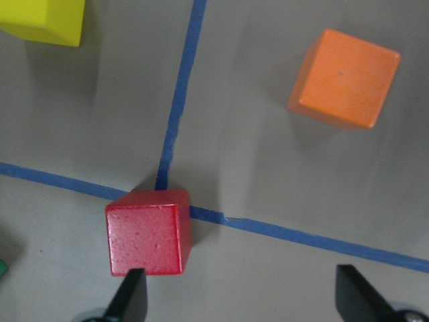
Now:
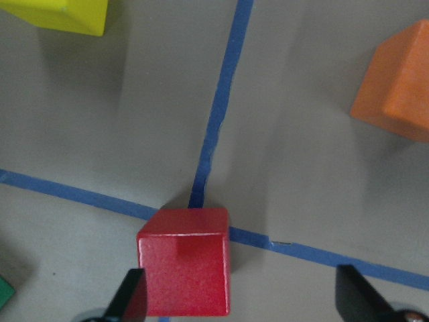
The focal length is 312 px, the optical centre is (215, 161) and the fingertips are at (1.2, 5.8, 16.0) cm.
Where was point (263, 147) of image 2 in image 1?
[216, 137]
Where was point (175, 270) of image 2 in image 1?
[137, 237]
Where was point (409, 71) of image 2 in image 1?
[318, 69]
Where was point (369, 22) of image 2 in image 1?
[300, 29]
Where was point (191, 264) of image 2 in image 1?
[150, 231]
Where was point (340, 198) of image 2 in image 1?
[282, 179]
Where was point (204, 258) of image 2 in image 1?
[161, 225]
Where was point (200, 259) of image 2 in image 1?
[157, 226]
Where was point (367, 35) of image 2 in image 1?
[299, 40]
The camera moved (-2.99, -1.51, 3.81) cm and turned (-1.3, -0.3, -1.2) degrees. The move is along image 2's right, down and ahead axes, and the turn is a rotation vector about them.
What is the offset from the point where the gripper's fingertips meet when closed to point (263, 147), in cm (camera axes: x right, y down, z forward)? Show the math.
Match in image 1: (216, 137)
Lens distortion: small
With the camera's turn undone = (216, 137) rotated by (1.3, 0.3, 1.2) degrees = (218, 130)
Disparity in x = 218 - 263 = -45 px
Pixels from centre = 218 - 215 = 3 px
Depth = (focal length × move right - pixels from centre × move ahead) / disparity = (312 × (-2.99) - 3 × 3.81) / (-45) = (-932.88 - 11.43) / (-45) = -944.31 / (-45) = 21.0 cm
Right of the camera = (x - centre x) × depth / focal length = (263 - 215) × 21.0 / 312 = 3.2 cm
Down from the camera = (y - centre y) × depth / focal length = (147 - 161) × 21.0 / 312 = -0.9 cm
From the fingertips = (right, down, depth) - fingertips = (3.2, -0.9, 21.0) - (1.2, 5.8, 16.0) = (2.0, -6.7, 5.0) cm
Would the fingertips close on that exact spot? no
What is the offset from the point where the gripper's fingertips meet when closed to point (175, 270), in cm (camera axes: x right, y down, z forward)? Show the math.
Match in image 1: (137, 237)
Lens distortion: small
With the camera's turn undone = (137, 237) rotated by (1.3, 0.3, 1.2) degrees = (138, 228)
Disparity in y = 228 - 270 = -42 px
Pixels from centre = 228 - 161 = 67 px
Depth = (focal length × move down - pixels from centre × move ahead) / disparity = (312 × (-1.51) - 67 × 3.81) / (-42) = (-471.12 - 255.27) / (-42) = -726.39 / (-42) = 17.3 cm
Right of the camera = (x - centre x) × depth / focal length = (175 - 215) × 17.3 / 312 = -2.2 cm
Down from the camera = (y - centre y) × depth / focal length = (270 - 161) × 17.3 / 312 = 6.0 cm
From the fingertips = (right, down, depth) - fingertips = (-2.2, 6.0, 17.3) - (1.2, 5.8, 16.0) = (-3.4, 0.2, 1.3) cm
Would the fingertips close on that exact spot? maybe
